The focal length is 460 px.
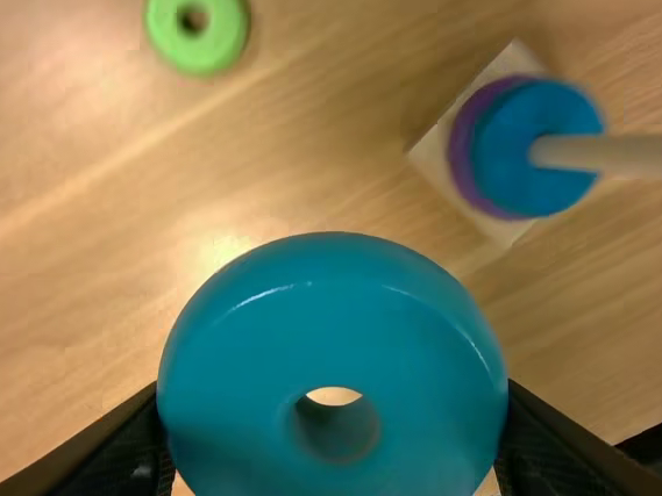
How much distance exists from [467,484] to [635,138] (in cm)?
13.8

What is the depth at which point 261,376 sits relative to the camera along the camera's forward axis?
69 mm

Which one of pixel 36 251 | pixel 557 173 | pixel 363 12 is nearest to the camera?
pixel 557 173

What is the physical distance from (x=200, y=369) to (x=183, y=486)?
0.31 meters

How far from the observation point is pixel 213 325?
0.07 meters

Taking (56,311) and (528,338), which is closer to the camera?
(56,311)

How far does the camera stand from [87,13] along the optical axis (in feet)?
0.81

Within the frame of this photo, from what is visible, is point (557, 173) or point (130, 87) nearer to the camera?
point (557, 173)

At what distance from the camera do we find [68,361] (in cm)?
29.5

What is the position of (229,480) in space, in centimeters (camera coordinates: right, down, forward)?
(-1.7, 3.9, 7.5)

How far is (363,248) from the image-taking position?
0.235ft

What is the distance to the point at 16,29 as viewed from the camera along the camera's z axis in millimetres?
247

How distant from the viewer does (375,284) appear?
65mm

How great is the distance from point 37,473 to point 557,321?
314 mm

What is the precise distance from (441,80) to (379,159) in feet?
0.19

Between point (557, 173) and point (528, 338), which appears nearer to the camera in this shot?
point (557, 173)

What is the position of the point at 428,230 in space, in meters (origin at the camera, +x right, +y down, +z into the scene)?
(0.061, -0.011, 0.287)

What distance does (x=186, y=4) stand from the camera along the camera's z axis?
9.17 inches

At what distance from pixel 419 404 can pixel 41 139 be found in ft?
0.91

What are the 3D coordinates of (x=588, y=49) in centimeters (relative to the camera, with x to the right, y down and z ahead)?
(15.1, -11.7, 26.6)

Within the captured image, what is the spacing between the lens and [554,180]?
0.22m

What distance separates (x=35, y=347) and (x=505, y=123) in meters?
0.31

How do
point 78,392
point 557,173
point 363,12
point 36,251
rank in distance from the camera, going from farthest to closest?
point 78,392 > point 36,251 > point 363,12 > point 557,173
